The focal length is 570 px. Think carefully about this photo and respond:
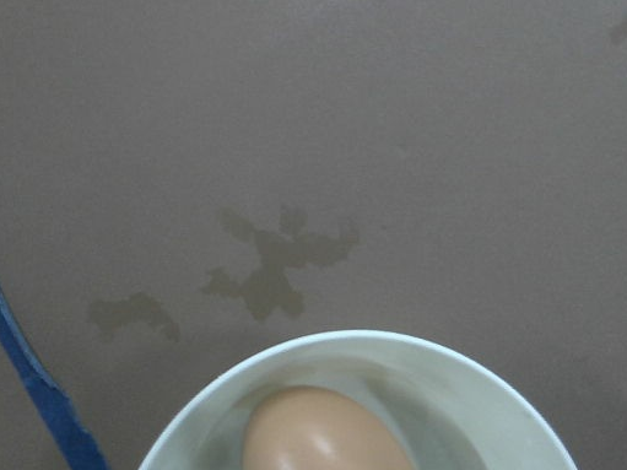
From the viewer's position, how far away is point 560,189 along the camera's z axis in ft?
0.69

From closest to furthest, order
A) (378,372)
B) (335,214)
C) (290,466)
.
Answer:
(290,466), (378,372), (335,214)

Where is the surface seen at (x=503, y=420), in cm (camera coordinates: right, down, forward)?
(5.4, 5.3, 16.3)

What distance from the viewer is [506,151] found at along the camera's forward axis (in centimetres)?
21.0

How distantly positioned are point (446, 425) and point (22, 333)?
0.451 feet

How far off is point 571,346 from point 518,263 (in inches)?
1.33

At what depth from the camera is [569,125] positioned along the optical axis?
214mm

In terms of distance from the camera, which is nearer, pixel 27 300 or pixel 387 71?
pixel 27 300

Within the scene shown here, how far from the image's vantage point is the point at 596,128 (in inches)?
8.47

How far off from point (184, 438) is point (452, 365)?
78 mm

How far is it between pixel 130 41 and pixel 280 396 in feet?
0.44

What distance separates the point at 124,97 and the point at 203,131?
0.098 ft

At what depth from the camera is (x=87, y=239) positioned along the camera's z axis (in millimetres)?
190

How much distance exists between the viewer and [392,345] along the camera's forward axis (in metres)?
0.17

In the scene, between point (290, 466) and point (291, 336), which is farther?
point (291, 336)

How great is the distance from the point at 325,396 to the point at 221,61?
0.12 meters

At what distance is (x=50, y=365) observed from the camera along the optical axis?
0.596 ft

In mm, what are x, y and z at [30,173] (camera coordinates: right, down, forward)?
(-96, -21, 192)

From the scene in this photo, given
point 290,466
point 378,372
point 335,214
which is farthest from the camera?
point 335,214

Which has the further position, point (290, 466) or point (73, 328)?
point (73, 328)

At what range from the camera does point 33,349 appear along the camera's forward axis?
182 mm

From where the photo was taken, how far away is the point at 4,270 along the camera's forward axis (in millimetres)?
185

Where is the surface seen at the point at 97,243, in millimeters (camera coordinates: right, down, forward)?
(-72, 3, 190)
